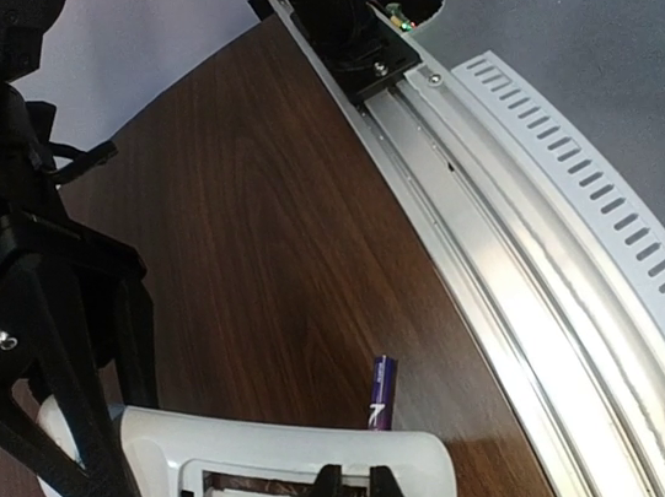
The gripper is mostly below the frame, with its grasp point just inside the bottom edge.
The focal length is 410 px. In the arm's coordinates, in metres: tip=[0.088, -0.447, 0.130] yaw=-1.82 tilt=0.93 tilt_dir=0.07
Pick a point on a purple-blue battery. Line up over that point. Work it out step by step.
Purple-blue battery: at (381, 409)
Going straight down, the gripper lands at: (356, 482)
Offset right in the picture ≈ -0.033 m, ignoring height (the point only appears right of the landing spot because of the viewpoint)
Offset up in the picture ≈ 0.030 m
Picture right, in the arm's axes = (cos(yaw), sin(yaw)) = (cos(-1.82), sin(-1.82)) = (-0.247, -0.969)
Picture up, in the arm's axes = (-sin(yaw), cos(yaw)) = (0.969, -0.247)
Move = offset right × picture right + offset up × picture up = -0.033 × (-0.247, -0.969) + 0.030 × (0.969, -0.247) = (0.037, 0.025) m
New position = tip + move = (0.088, -0.447) + (0.037, 0.025) = (0.125, -0.422) m
Length of the move = √(0.037² + 0.025²) = 0.045 m
Already lined up (within 0.02 m)? 0.045 ≥ 0.02, so no
